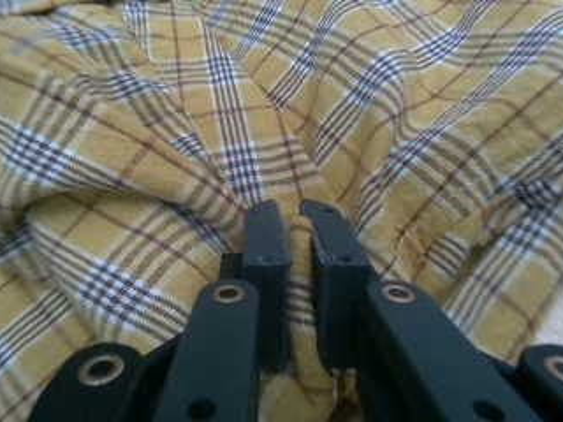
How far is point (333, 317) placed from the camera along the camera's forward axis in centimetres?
8.3

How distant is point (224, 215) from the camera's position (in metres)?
0.12

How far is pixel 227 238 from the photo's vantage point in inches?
4.76

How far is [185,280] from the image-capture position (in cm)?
10.4

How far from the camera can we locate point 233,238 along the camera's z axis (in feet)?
0.40
